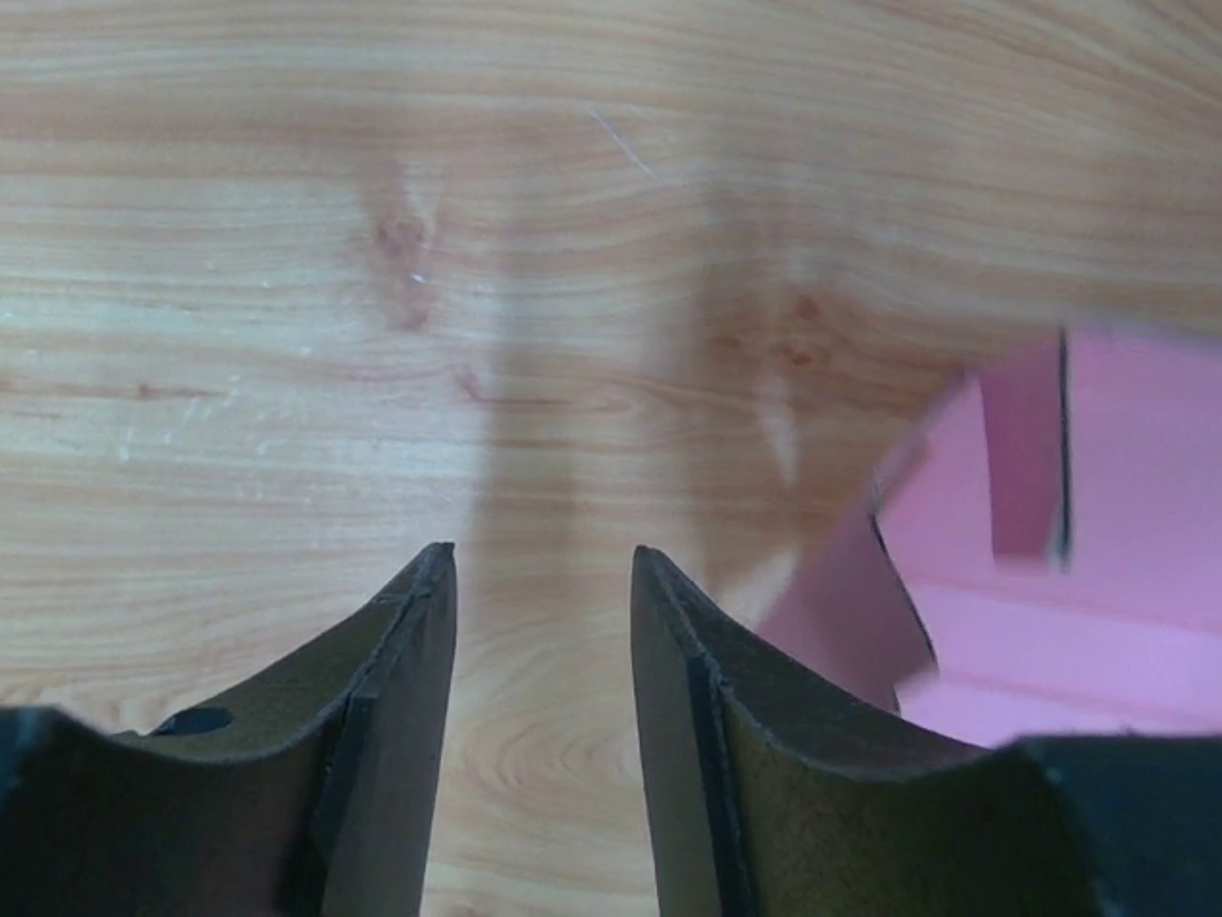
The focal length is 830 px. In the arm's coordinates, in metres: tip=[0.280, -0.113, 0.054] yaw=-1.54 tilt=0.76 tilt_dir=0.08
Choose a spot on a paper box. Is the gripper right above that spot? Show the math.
Paper box: pixel (1077, 574)
Spot straight below the gripper: (550, 515)
Offset right in the image ≈ 0.122 m
Offset up in the image ≈ -0.011 m
Image right, in the arm's axes = (cos(yaw), sin(yaw)) = (cos(-1.54), sin(-1.54)) = (0.031, -1.000)
Image up, in the arm's axes = (-sin(yaw), cos(yaw)) = (1.000, 0.031)
Move = offset right · image right + offset up · image up = 0.122 · (0.031, -1.000) + (-0.011) · (1.000, 0.031) = (-0.007, -0.122) m
New position = tip + move = (0.280, -0.113) + (-0.007, -0.122) = (0.273, -0.235) m
Distance to move = √((-0.007)² + (-0.122)²) = 0.122 m
Lined up (within 0.02 m)? 0.122 ≥ 0.02, so no
